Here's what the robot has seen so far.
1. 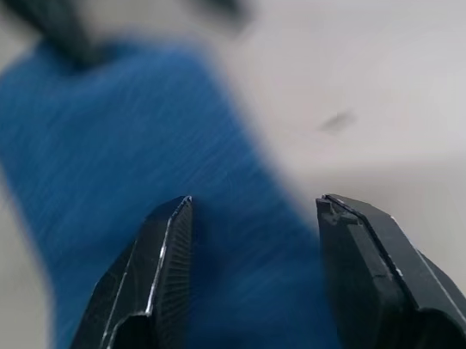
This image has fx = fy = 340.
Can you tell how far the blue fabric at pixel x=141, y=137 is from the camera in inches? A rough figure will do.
~4 inches

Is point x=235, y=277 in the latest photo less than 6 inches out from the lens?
yes

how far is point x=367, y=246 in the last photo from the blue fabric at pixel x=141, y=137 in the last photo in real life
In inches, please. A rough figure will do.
~3 inches

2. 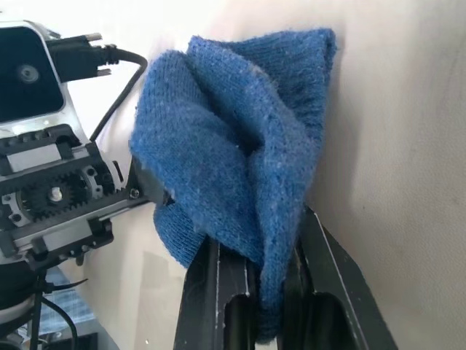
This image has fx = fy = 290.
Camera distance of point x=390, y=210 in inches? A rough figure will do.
~3 inches

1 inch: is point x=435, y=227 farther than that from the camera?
yes

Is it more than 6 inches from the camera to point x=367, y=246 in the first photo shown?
no

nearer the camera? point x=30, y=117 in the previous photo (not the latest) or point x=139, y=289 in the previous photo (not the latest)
point x=139, y=289 in the previous photo (not the latest)

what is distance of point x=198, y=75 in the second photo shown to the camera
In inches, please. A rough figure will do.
~3 inches

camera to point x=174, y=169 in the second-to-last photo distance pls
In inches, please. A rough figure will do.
~4 inches

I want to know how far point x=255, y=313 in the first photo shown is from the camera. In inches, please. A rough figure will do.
~3 inches

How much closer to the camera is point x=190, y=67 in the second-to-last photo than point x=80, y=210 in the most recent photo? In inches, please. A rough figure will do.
1 inch

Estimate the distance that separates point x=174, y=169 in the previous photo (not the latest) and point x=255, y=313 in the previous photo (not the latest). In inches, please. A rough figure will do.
~2 inches

